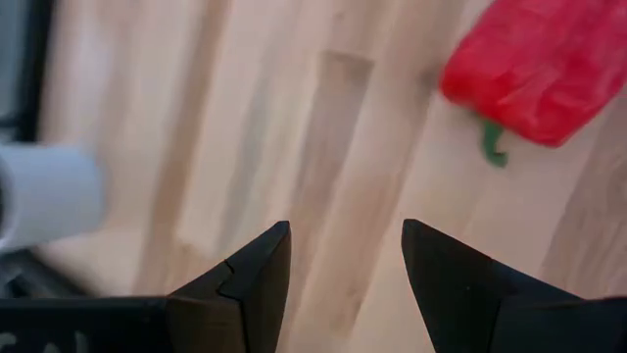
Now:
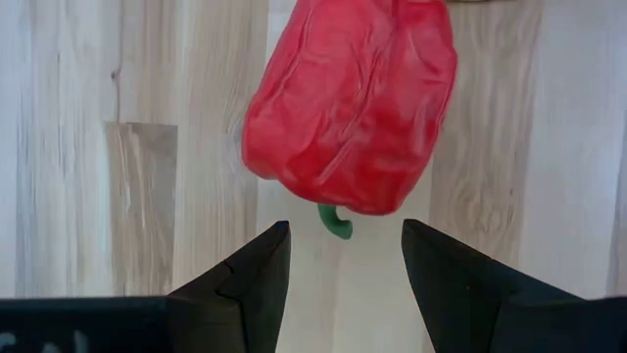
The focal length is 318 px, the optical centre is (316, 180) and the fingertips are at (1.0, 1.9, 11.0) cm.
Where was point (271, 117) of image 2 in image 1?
[480, 49]
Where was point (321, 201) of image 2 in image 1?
[499, 123]
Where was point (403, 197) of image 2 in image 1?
[570, 133]
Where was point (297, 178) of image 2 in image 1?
[486, 101]
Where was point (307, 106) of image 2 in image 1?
[514, 43]
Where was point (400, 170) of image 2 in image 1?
[575, 106]
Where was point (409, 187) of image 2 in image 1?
[579, 125]
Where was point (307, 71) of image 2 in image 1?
[522, 16]
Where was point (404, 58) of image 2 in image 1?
[610, 14]
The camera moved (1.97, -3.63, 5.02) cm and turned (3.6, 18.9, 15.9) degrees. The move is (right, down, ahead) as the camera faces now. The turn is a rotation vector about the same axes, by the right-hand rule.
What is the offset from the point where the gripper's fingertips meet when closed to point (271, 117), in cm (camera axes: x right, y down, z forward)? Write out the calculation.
In image 1: (480, 49)
Lens distortion: small
Without the rotation = (480, 49) rotated by (-3.6, -18.9, -15.9) degrees = (328, 60)
Shift in x = 328 − 271 = 57 px
Pixels from centre = 328 − 316 = 12 px
Depth = (focal length × move right − pixels from centre × move ahead) ÷ shift = (318 × 1.97 − 12 × 5.02) ÷ 57 = (626.46 − 60.24) ÷ 57 = 566.22 ÷ 57 = 9.9 cm
Right of the camera = (x − centre x) × depth ÷ focal length = (271 − 316) × 9.9 ÷ 318 = -1.4 cm
Down from the camera = (y − centre y) × depth ÷ focal length = (117 − 180) × 9.9 ÷ 318 = -2.0 cm
From the fingertips = (right, down, depth) − fingertips = (-1.4, -2.0, 9.9) − (1.0, 1.9, 11.0) = (-2.4, -3.9, -1.1) cm
Is that point where the fingertips would close? no
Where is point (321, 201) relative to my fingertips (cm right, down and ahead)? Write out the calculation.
In image 1: (499, 123)
Lens distortion: small
Without the rotation = (499, 123) rotated by (-3.6, -18.9, -15.9) degrees = (361, 120)
Shift in y = 120 − 201 = -81 px
Pixels from centre = 120 − 180 = -60 px
Depth = (focal length × move down − pixels from centre × move ahead) ÷ shift = (318 × (-3.63) − (-60) × 5.02) ÷ (-81) = (-1154.34 − (-301.2)) ÷ (-81) = -853.14 ÷ (-81) = 10.5 cm
Right of the camera = (x − centre x) × depth ÷ focal length = (321 − 316) × 10.5 ÷ 318 = 0.2 cm
Down from the camera = (y − centre y) × depth ÷ focal length = (201 − 180) × 10.5 ÷ 318 = 0.7 cm
From the fingertips = (right, down, depth) − fingertips = (0.2, 0.7, 10.5) − (1.0, 1.9, 11.0) = (-0.8, -1.2, -0.5) cm
Is that point where the fingertips would close? maybe
